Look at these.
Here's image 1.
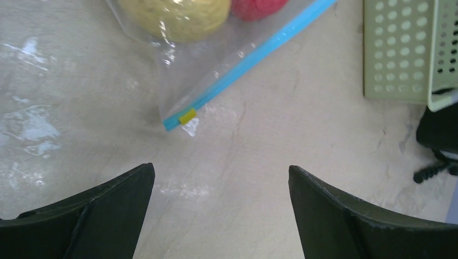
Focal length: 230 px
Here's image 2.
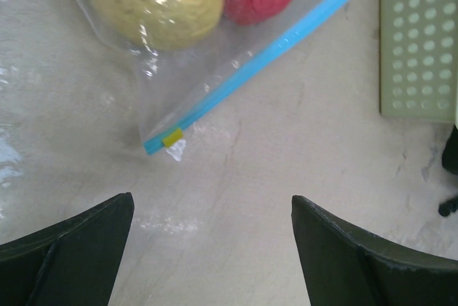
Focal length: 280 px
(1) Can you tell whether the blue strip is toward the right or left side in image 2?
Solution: right
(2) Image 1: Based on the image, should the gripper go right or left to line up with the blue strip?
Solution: right
